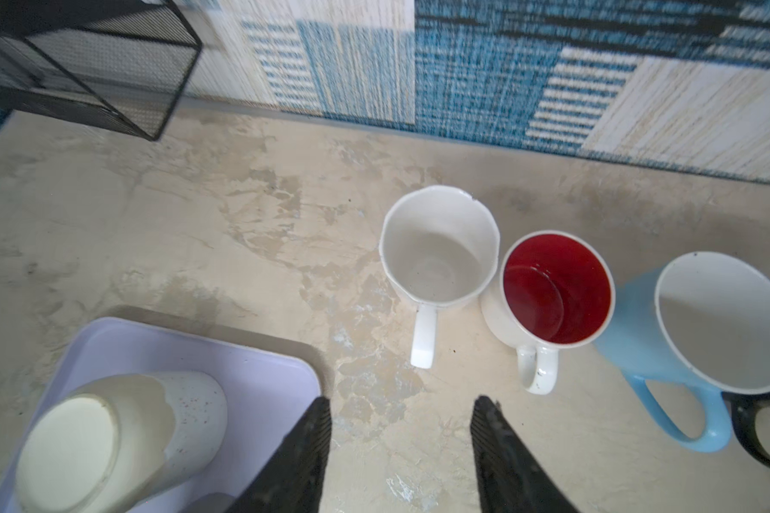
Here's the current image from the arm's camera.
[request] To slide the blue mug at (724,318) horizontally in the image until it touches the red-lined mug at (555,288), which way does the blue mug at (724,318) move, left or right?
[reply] Left.
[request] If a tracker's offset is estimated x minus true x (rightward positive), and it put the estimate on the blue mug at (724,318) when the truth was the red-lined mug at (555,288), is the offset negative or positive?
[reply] Positive.
